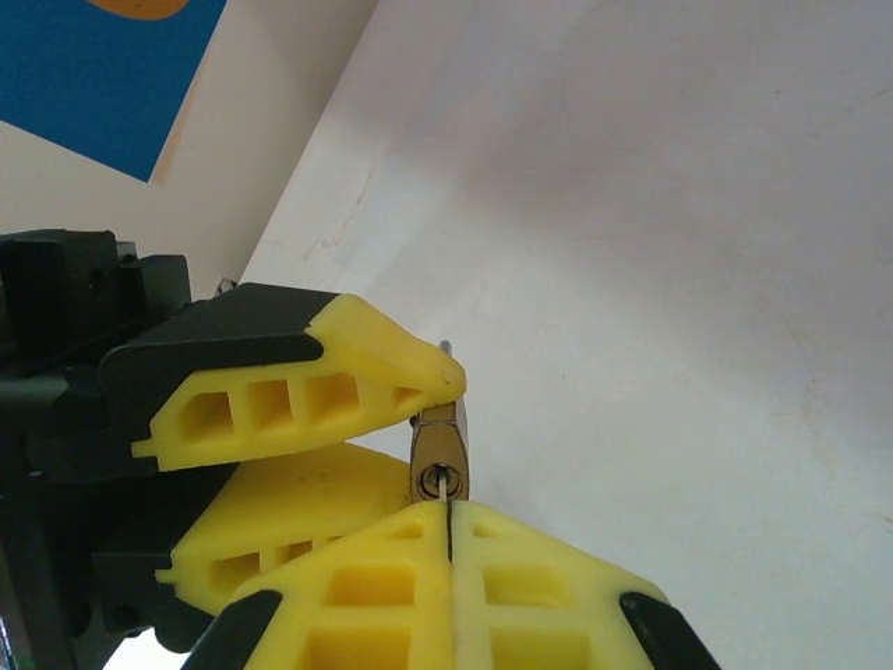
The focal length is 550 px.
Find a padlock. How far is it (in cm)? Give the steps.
Position in the image: (441, 451)
Edge pixels: (410, 452), (466, 449)
Size in the image = sqrt((466 - 410)**2 + (452 - 449)**2) = 56 px
Actual size ~ 1.2 cm
Distance from the camera = focal length * actual size / size in the image = 550 * 1.2 / 56 = 11.8 cm
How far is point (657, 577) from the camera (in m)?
0.200
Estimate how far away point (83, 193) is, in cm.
60.0
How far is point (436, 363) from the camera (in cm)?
12.2
